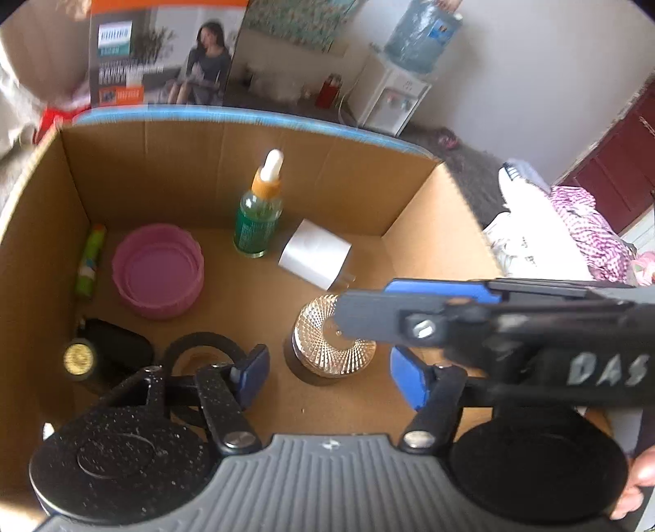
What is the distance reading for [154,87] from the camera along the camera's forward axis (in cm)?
68.2

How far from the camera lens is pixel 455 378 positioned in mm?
90

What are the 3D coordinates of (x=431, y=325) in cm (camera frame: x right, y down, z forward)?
(3.2, 1.5, 9.2)

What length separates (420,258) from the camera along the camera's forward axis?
0.977ft

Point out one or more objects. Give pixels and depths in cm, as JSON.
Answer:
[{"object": "gold jar", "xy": [333, 342], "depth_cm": 20.8}, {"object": "box", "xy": [171, 180], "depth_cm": 21.0}]

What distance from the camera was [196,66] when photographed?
2.214ft

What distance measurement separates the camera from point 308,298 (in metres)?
0.271

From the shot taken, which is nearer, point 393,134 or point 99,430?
point 99,430

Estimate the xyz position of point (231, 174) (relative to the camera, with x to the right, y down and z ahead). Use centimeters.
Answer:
(-7.8, -8.4, 22.4)

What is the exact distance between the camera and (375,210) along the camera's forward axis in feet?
1.002

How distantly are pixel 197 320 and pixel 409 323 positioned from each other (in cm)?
17.9

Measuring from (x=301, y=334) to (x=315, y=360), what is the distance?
2.0 centimetres

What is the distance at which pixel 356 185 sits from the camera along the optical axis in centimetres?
26.9

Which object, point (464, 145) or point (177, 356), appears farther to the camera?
point (464, 145)

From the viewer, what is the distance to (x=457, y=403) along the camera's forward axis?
0.246 ft

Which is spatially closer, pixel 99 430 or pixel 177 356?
pixel 99 430

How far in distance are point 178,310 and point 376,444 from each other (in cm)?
19.5

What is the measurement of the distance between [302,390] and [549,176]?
10.228 ft
